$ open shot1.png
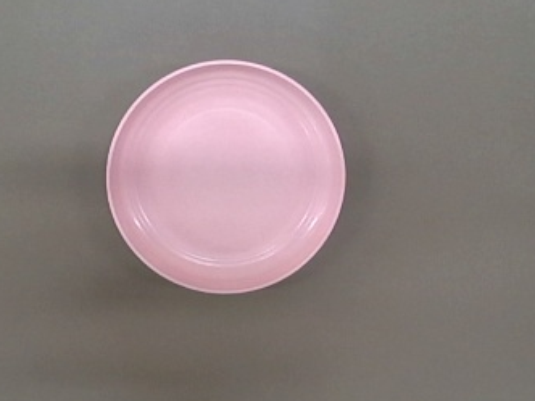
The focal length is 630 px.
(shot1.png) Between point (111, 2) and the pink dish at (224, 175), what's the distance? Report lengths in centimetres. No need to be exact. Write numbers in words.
Seventeen centimetres.

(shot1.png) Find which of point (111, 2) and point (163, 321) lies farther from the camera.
Point (163, 321).

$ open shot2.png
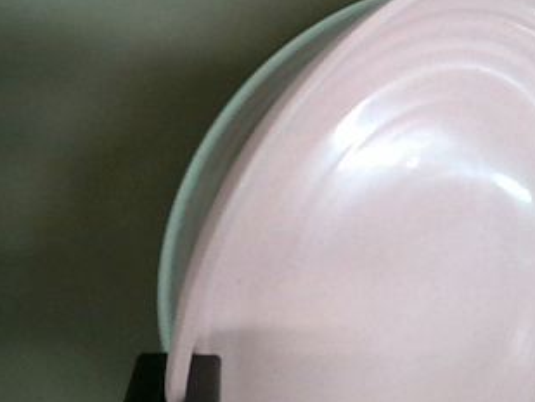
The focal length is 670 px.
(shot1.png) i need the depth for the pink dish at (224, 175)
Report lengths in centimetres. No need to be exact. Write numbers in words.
Fifty-four centimetres.

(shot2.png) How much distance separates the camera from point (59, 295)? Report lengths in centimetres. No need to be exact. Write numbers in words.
Twenty-two centimetres.

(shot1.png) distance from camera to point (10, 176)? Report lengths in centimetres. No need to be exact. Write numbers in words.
Fifty-two centimetres.

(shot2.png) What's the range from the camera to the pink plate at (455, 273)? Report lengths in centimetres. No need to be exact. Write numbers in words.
Twenty-one centimetres.

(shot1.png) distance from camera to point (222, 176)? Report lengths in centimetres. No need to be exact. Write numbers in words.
Fifty-four centimetres.

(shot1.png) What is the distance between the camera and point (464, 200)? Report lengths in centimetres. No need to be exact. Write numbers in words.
Fifty-seven centimetres.

